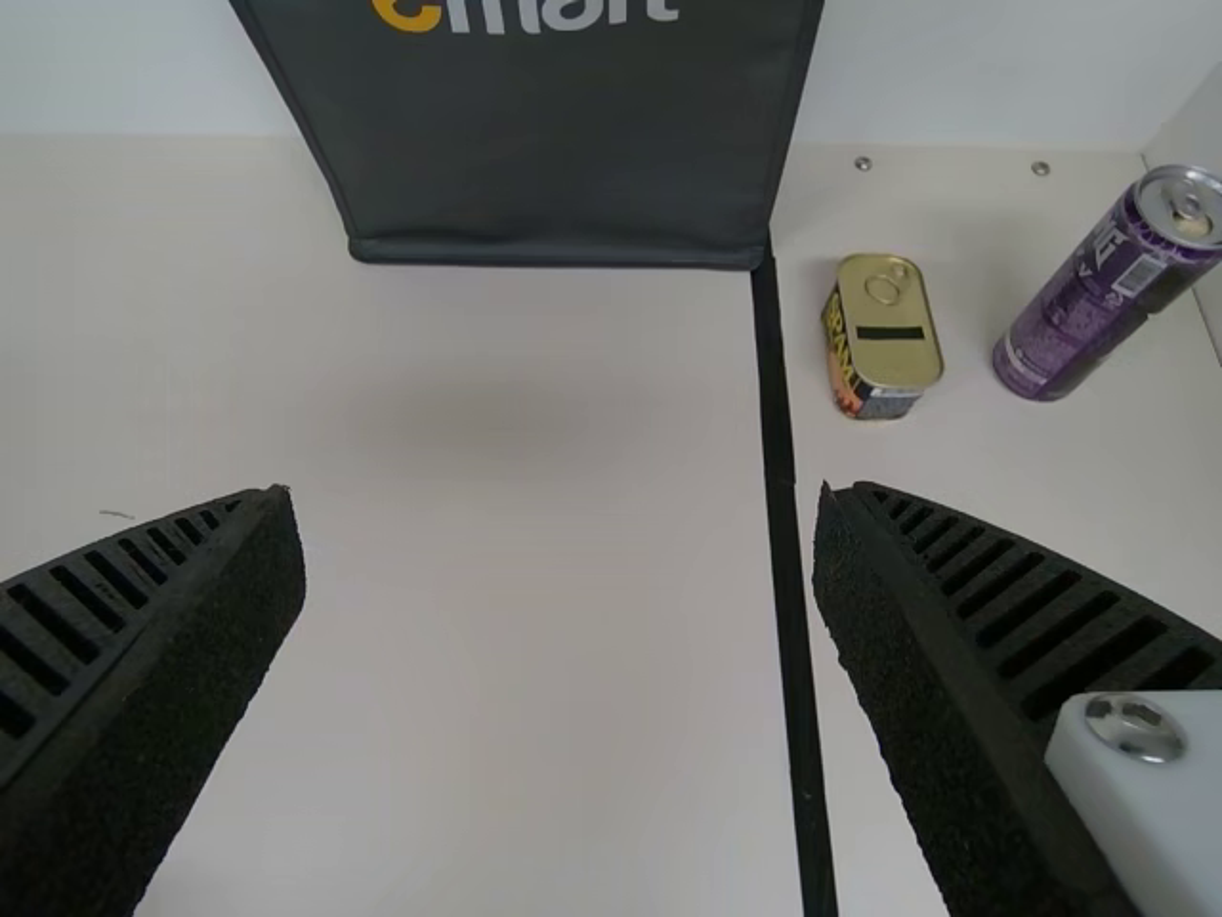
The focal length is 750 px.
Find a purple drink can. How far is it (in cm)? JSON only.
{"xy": [1156, 243], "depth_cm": 36.8}
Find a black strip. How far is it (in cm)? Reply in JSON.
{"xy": [770, 344], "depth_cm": 51.4}
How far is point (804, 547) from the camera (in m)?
0.454
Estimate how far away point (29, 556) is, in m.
0.446
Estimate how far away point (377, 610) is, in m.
0.434
